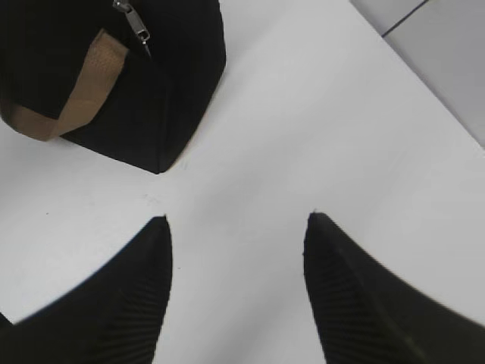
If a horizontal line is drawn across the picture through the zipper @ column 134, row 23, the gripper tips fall below it.
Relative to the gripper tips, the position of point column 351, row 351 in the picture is lower.
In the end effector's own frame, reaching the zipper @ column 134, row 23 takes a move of 7.2 cm to the left, 5.7 cm up and 18.7 cm forward.
